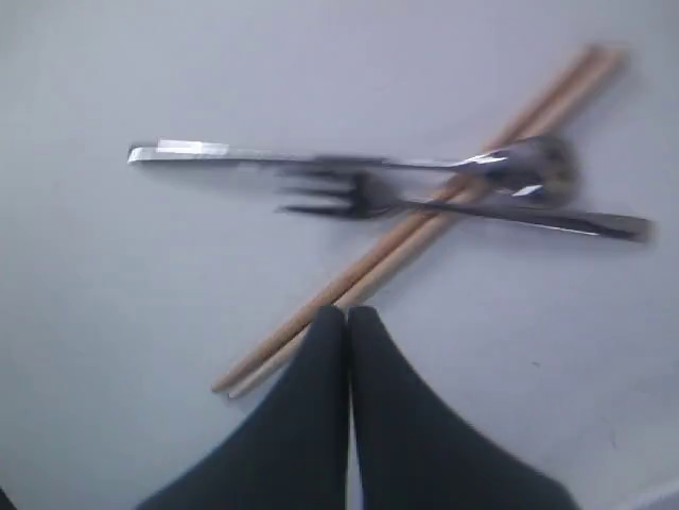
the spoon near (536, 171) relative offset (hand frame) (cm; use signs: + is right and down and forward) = [+9.0, -1.6, +12.5]
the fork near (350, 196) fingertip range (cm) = 13.3
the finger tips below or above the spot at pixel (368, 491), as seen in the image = above
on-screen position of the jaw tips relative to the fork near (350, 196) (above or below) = below
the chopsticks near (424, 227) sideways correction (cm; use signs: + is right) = +4.2
